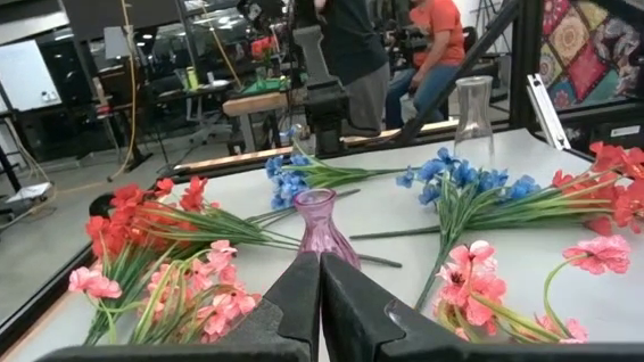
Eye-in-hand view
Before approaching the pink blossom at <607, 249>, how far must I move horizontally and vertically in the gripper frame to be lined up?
right 21.8 cm; down 6.2 cm
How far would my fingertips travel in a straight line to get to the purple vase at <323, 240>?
21.4 cm
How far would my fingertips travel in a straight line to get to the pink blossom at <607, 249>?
26.5 cm
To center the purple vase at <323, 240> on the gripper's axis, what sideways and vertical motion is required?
right 2.4 cm; down 8.3 cm
